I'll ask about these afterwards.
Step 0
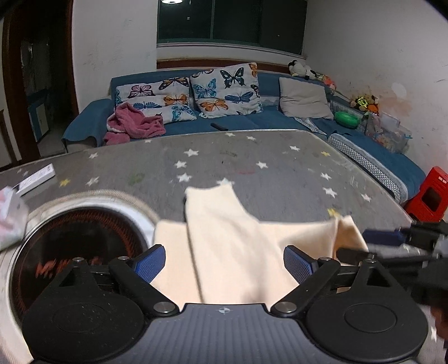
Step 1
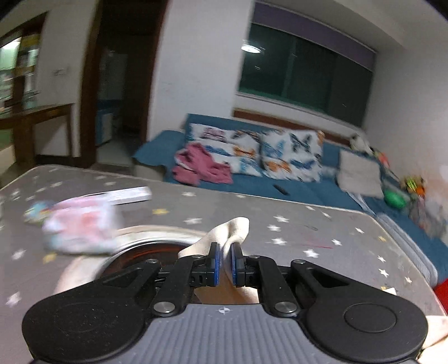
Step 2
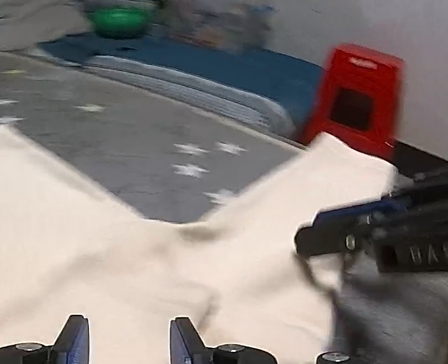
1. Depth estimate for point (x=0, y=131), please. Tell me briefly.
Looks like 35.4 cm.
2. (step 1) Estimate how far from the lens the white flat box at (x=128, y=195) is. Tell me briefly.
Roughly 42.6 cm.
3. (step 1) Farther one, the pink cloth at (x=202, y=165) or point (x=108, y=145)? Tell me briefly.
Point (x=108, y=145), by depth.
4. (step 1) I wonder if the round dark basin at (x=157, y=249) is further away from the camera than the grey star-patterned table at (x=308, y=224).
no
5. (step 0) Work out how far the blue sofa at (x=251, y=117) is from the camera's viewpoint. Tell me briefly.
The depth is 164.5 cm.
